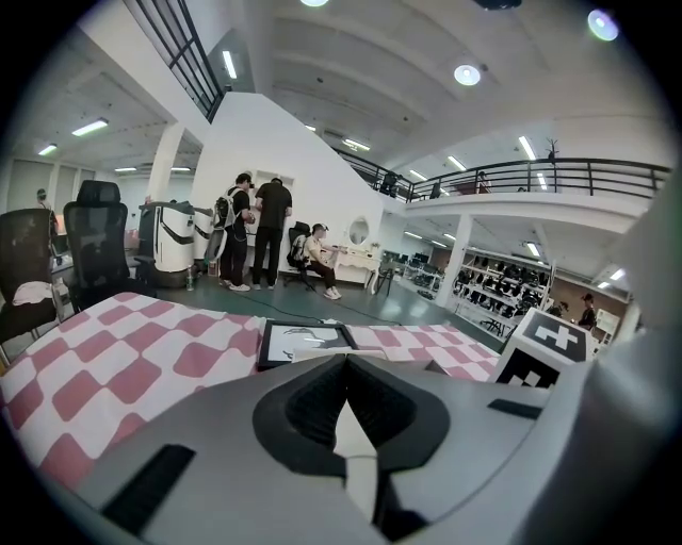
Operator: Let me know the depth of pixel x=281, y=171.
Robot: Somewhere near 2.56 m.
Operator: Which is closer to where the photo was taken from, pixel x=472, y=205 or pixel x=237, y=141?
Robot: Closer: pixel x=237, y=141
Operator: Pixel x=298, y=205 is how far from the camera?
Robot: Maybe 2.82 m.
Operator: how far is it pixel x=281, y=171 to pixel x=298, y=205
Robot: My estimate is 0.72 m.
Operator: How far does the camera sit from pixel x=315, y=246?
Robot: Its depth is about 2.61 m.
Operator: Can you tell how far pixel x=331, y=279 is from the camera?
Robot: Estimated at 2.61 m.
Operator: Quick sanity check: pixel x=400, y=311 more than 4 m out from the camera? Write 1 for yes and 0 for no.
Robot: 0
